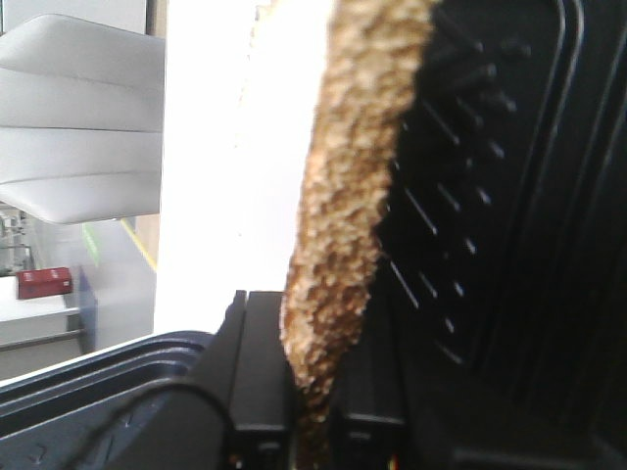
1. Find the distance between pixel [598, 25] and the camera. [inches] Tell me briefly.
3.7 inches.
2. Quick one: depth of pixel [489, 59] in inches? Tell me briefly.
It's about 4.6 inches away.
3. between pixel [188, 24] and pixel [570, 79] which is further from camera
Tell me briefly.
Pixel [188, 24] is further away.
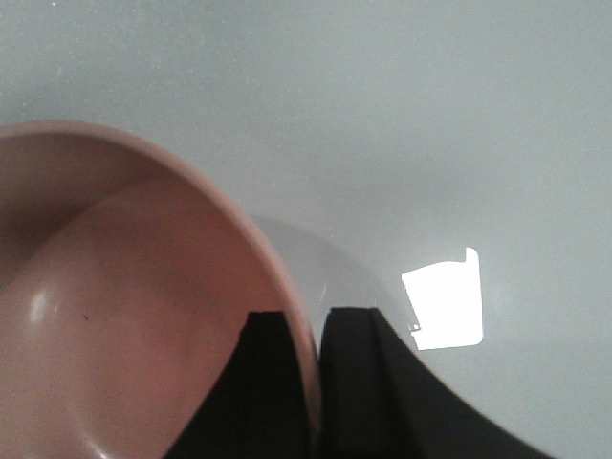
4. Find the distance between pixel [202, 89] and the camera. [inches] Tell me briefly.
6.6 inches.
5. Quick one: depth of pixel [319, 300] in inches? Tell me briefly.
It's about 7.1 inches away.
